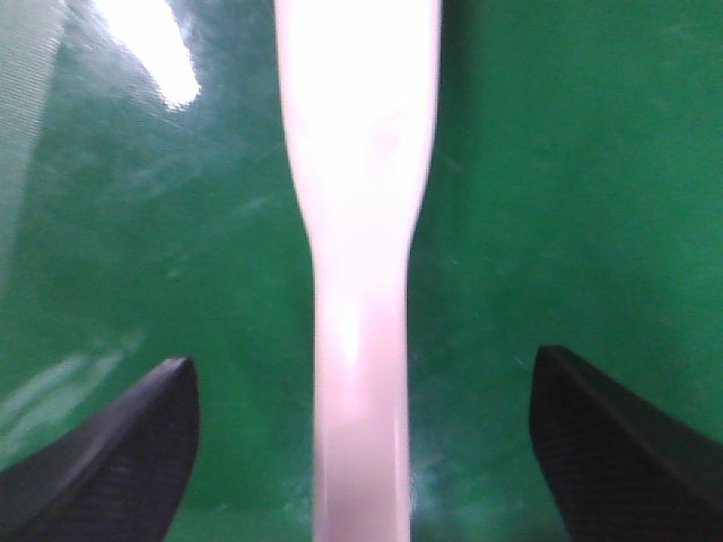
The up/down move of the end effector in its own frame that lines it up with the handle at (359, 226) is 2.7 centimeters up.
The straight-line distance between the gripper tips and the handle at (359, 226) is 4.3 centimeters.
